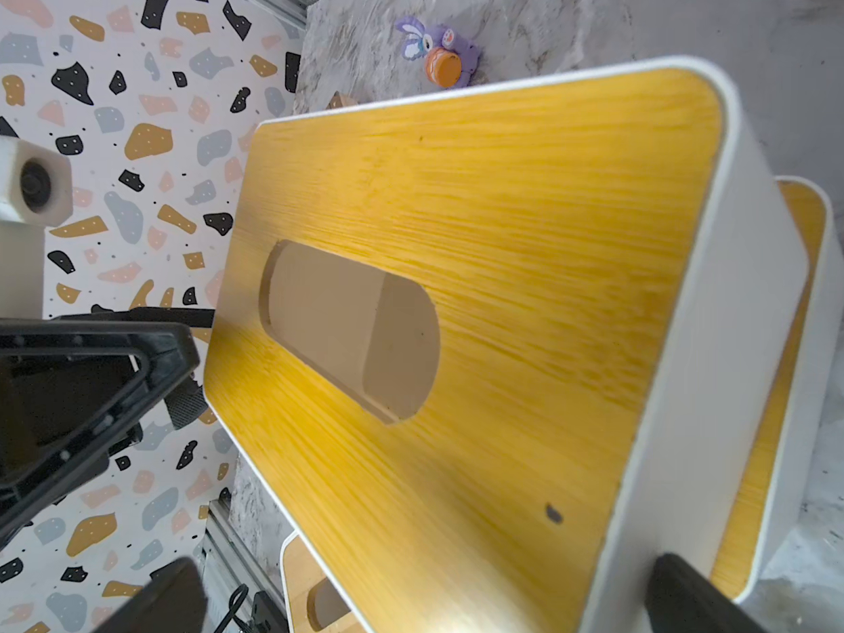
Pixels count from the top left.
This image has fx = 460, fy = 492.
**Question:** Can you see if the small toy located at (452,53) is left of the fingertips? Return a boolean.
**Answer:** False

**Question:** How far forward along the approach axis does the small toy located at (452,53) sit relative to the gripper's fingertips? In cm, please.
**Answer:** 35.4 centimetres.

